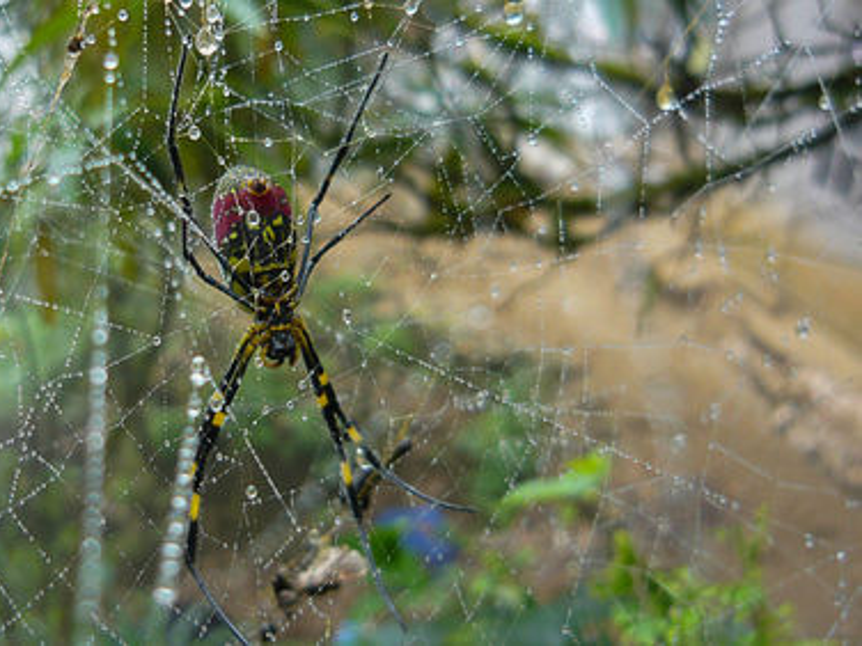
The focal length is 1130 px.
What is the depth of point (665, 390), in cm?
49.8
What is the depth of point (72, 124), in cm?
30.6
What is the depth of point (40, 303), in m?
0.328
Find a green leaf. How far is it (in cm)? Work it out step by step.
Pixel: (560, 486)
Opposite edges: (498, 509), (610, 468)
Span in pixels = √((610 − 498)² + (509 − 468)²) = 119 px
Actual span ≈ 4.0 cm
Depth = focal length × actual span / span in pixels = 1130 × 4.0 / 119 = 38.0 cm
